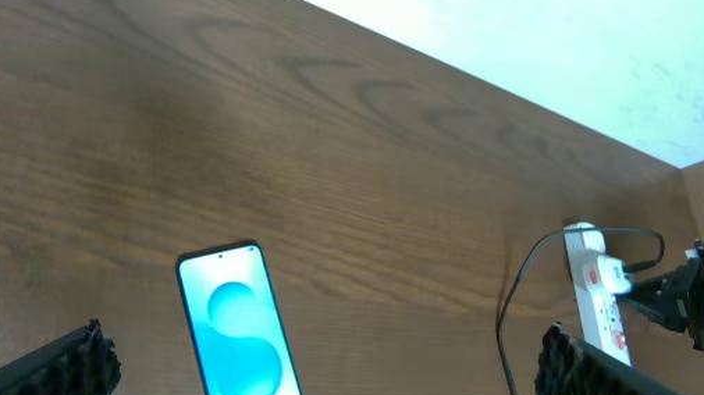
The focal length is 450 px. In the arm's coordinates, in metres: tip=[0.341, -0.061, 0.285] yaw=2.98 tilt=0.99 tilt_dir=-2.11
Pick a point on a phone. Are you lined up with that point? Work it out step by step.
Phone: pixel (246, 366)
Spot straight below the gripper: (129, 389)
Offset right in the picture: about 0.085 m
Offset up in the picture: about 0.020 m
Picture right, in the arm's axes = (cos(yaw), sin(yaw)) = (cos(2.98), sin(2.98)) = (-0.987, 0.161)
Picture up, in the arm's axes = (-sin(yaw), cos(yaw)) = (-0.161, -0.987)
Move = offset right * picture right + offset up * picture up = 0.085 * (-0.987, 0.161) + 0.020 * (-0.161, -0.987) = (-0.087, -0.006) m
Goal = tip + move = (0.341, -0.061) + (-0.087, -0.006) = (0.254, -0.067) m
Distance to move = sqrt((-0.087)^2 + (-0.006)^2) = 0.087 m
Lined up (within 0.02 m)? 0.087 >= 0.02, so no
